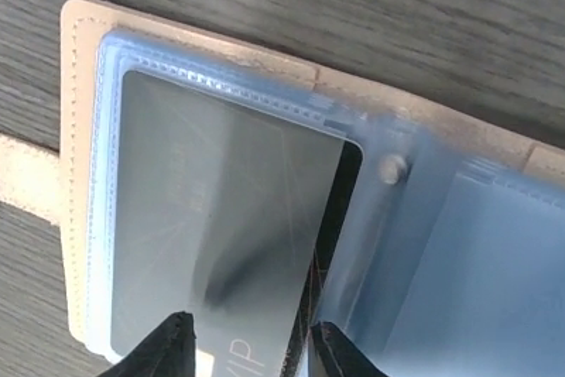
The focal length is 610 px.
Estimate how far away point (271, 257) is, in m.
0.142
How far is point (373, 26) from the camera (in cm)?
11.5
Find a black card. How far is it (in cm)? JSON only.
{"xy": [235, 181], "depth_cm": 13.5}
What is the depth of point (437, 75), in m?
0.116
